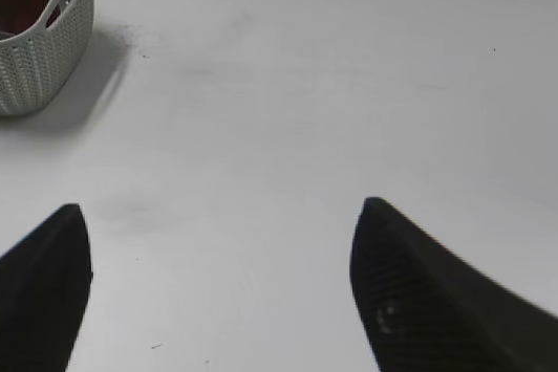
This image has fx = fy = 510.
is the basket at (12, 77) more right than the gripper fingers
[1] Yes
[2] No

2

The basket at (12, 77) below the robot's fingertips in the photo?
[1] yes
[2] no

2

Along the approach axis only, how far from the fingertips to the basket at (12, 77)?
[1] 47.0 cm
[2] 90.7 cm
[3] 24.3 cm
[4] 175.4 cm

3

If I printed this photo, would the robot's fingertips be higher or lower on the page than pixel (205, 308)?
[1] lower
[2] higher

2

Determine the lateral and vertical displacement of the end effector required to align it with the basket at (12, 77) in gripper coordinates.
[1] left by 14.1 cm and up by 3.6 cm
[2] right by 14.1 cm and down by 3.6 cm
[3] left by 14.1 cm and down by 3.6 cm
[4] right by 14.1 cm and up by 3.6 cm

3

